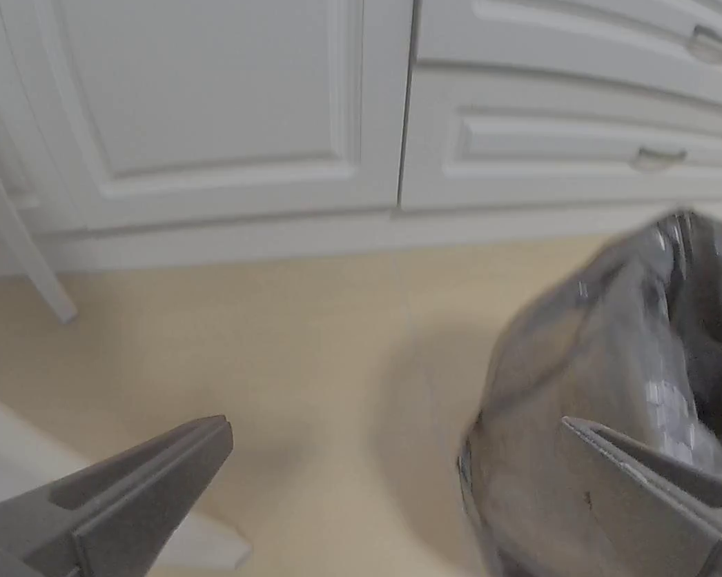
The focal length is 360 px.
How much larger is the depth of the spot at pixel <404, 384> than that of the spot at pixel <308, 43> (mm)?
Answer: Looks like 91 mm.
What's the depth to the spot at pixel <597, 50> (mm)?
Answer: The spot at pixel <597, 50> sits about 282 mm away.
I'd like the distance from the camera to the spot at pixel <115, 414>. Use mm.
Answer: Close to 334 mm.
